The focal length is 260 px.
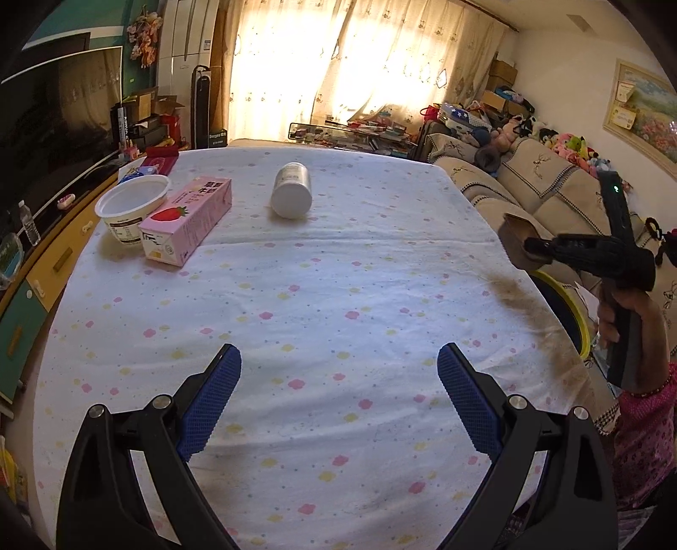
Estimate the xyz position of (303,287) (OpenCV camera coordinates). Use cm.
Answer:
(-2.9, 0.7, 22.3)

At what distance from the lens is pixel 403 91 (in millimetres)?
2175

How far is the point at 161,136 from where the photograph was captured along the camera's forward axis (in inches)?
57.56

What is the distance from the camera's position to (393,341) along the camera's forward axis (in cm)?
20.0

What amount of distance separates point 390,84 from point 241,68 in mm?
1574

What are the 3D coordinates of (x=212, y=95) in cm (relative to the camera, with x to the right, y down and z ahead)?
(-122.1, -179.8, 187.0)

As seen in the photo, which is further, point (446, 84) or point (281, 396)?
point (446, 84)

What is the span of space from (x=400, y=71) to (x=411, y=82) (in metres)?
0.174

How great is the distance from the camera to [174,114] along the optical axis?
1.581 m

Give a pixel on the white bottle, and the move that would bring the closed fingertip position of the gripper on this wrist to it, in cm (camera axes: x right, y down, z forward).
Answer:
[292,191], offset (-4.8, -13.1, 14.0)

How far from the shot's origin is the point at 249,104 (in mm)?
2193

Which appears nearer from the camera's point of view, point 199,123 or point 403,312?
point 403,312

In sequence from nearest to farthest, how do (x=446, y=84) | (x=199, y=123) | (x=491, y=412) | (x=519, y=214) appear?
1. (x=491, y=412)
2. (x=519, y=214)
3. (x=199, y=123)
4. (x=446, y=84)

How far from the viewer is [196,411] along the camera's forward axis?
0.223ft

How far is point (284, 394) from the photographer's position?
154 mm

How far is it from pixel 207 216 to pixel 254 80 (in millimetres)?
2763

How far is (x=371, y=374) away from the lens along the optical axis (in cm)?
17.7

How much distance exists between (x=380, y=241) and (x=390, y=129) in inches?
101.03
